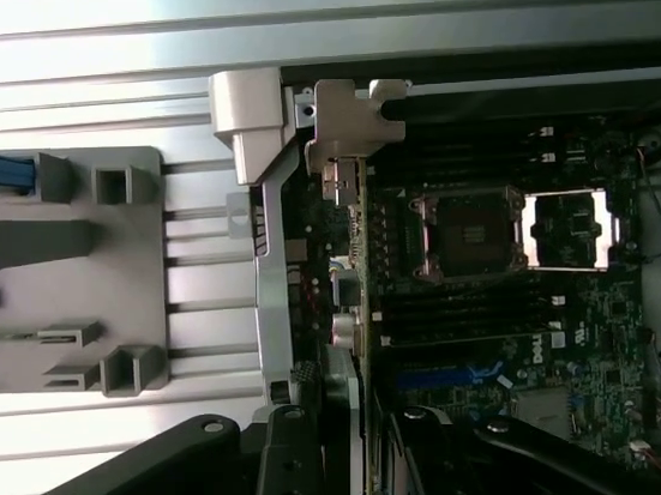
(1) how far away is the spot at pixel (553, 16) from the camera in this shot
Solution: 39.9 cm
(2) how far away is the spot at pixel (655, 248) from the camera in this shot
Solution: 41.1 cm
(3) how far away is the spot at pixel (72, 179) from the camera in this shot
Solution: 38.7 cm
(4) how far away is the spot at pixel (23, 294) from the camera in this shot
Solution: 39.1 cm
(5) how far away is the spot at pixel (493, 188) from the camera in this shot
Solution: 38.9 cm
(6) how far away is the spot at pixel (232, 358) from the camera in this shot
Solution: 40.8 cm
